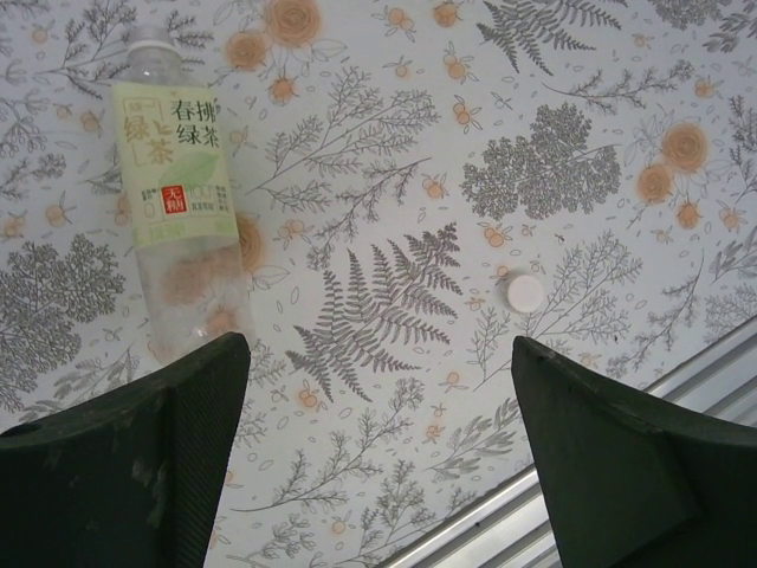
**what sideways move puts the gripper in line with the cap seen at (x=143, y=36)? (Unit: inches) Format: JSON Positive means right.**
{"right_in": -5.9}

**Depth reading at the cap seen at (x=143, y=36)? (Unit: inches) Format: JSON**
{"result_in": 11.4}

**how far forward along the tool axis is the bright green label relative to the finger tips
(Unit: inches) Format: JSON**
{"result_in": 5.6}

